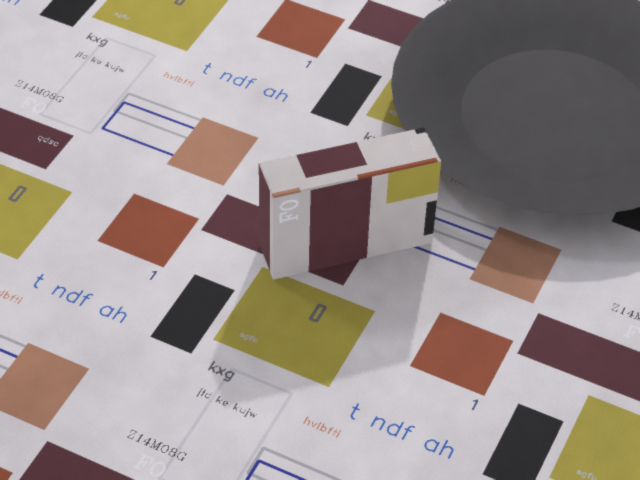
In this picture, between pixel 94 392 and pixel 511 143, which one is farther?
pixel 511 143

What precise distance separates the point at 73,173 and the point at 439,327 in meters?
0.22

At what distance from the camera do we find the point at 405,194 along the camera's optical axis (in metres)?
0.85

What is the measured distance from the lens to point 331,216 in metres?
0.84

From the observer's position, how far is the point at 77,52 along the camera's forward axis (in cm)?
98.0

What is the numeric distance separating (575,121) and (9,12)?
340 mm

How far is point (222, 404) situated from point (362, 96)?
22.8 cm

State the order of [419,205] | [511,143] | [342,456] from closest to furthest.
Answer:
1. [342,456]
2. [419,205]
3. [511,143]

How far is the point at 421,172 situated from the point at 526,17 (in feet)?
0.62

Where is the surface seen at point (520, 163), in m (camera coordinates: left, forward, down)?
(-0.110, 0.922, -0.042)

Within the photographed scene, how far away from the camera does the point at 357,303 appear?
860 mm

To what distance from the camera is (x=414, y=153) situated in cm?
84.3

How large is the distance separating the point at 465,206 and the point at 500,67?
109 millimetres

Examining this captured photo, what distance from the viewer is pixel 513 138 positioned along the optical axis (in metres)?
0.94

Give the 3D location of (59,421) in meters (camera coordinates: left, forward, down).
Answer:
(0.125, 0.808, 0.087)

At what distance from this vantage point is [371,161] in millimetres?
838

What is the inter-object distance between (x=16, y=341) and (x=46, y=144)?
0.452ft

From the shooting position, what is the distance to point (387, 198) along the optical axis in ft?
2.78

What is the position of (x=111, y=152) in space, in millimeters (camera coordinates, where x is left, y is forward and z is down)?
(115, 927, -48)

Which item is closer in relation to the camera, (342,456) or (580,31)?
(342,456)

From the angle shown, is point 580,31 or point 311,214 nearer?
point 311,214

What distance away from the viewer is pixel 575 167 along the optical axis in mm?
921

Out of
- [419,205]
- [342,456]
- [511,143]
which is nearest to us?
[342,456]
